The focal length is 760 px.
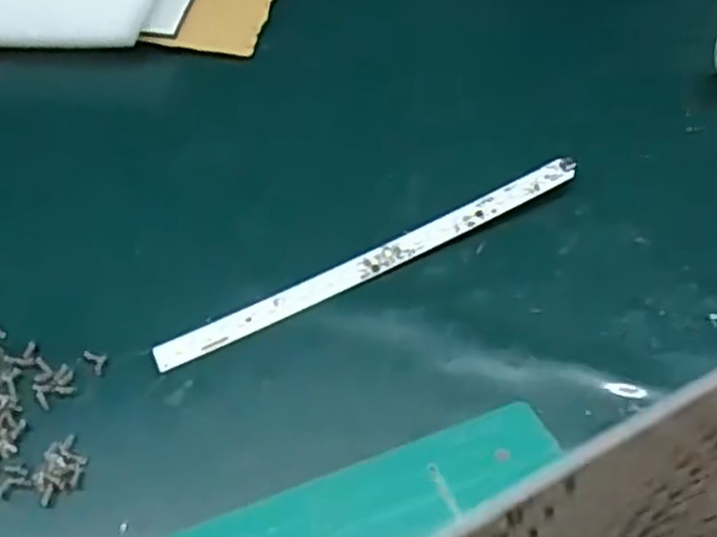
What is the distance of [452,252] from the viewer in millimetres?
475

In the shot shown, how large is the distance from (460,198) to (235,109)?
7.27 inches

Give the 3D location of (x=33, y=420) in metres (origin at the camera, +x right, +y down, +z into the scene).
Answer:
(-0.184, 0.086, 0.430)

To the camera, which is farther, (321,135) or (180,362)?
(321,135)

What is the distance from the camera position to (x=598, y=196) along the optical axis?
48.6 centimetres

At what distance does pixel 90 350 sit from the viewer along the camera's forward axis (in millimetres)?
452

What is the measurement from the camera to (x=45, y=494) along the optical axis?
1.313 feet

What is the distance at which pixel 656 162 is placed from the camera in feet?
1.63

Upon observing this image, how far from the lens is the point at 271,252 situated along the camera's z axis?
48.8cm

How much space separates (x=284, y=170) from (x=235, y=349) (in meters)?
0.14

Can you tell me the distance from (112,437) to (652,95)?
16.44 inches

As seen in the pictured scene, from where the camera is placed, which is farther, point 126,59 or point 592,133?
point 126,59

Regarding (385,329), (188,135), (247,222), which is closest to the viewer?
(385,329)

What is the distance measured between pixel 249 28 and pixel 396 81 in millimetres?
132

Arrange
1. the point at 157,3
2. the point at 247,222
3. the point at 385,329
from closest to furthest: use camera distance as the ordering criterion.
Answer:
the point at 385,329 → the point at 247,222 → the point at 157,3

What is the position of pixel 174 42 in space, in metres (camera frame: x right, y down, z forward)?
(-0.144, -0.178, 0.597)

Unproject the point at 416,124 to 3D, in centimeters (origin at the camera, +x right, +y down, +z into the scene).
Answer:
(4.1, -10.3, 54.4)

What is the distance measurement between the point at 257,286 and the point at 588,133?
0.25 metres

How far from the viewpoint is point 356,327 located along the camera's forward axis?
17.38 inches

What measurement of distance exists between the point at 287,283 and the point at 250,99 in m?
0.17

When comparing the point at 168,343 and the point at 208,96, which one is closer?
the point at 168,343

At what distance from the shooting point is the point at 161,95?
1.907 feet

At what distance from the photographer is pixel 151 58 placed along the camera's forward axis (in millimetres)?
598
